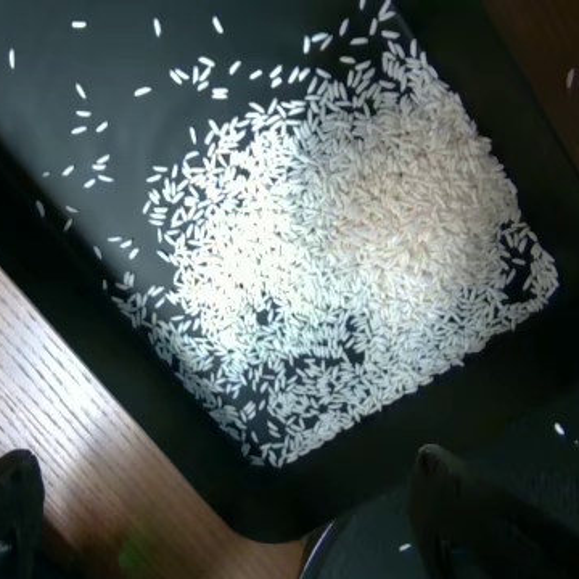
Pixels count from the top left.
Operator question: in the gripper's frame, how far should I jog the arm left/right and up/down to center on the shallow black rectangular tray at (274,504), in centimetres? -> 2.4 centimetres right, 12.6 centimetres down
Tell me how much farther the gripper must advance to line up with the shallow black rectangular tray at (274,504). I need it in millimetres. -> 106 millimetres
